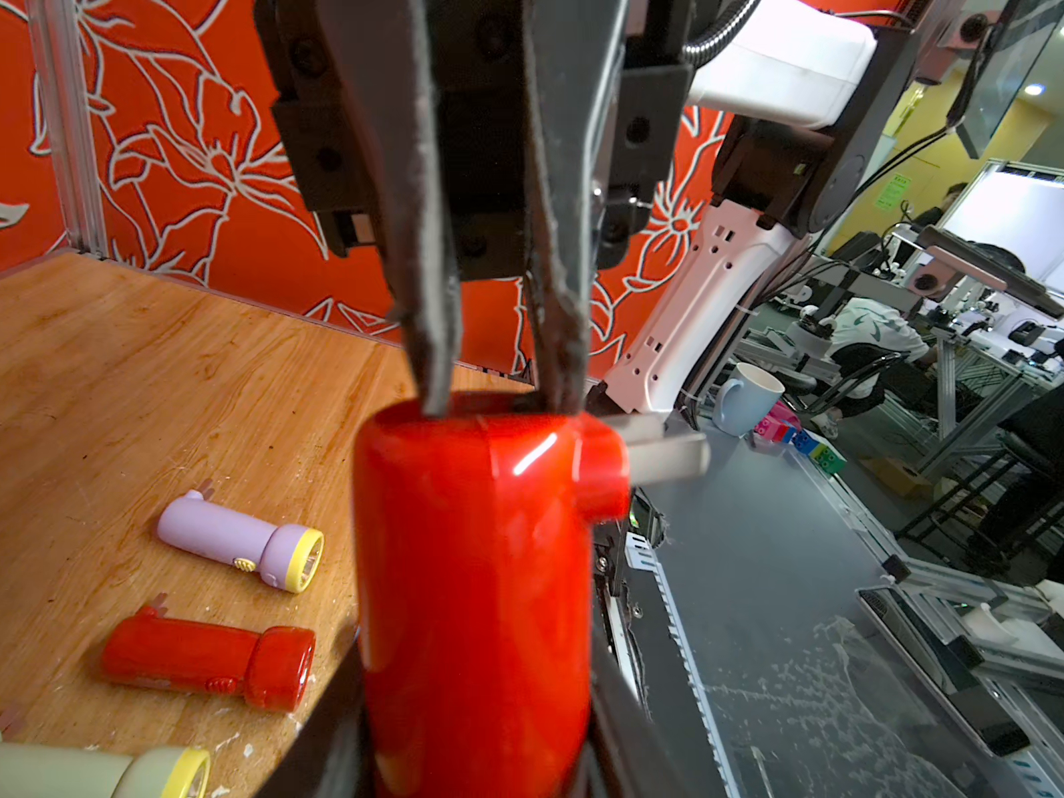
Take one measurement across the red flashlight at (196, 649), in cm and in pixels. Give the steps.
True span ≈ 12.4 cm
Edges: (112, 634), (309, 671)
Apparent span = √((309 - 112)² + (671 - 634)²) = 200 px
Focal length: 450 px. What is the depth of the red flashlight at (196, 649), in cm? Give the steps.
Distance = focal length · true span / apparent span = 450 · 12.4 / 200 = 27.9 cm
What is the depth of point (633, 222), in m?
0.14
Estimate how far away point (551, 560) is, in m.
0.06
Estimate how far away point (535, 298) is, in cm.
6.9
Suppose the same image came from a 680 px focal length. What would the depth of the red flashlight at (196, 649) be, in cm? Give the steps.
Distance = focal length · true span / apparent span = 680 · 12.4 / 200 = 42.2 cm
